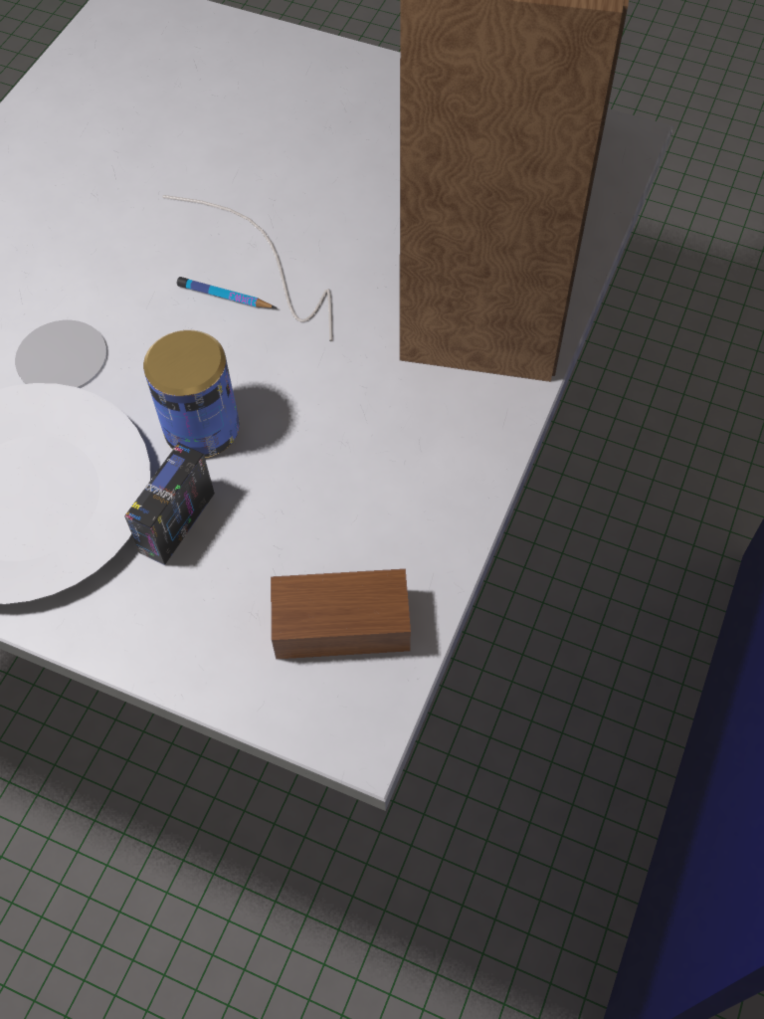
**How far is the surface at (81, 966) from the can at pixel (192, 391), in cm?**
105.8 centimetres

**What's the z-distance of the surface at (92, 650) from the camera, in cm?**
99.5 centimetres

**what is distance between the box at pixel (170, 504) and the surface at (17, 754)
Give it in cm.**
101.4 centimetres

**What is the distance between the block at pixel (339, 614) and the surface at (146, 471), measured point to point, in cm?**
24.3 centimetres

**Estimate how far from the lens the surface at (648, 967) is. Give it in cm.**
138.3 centimetres

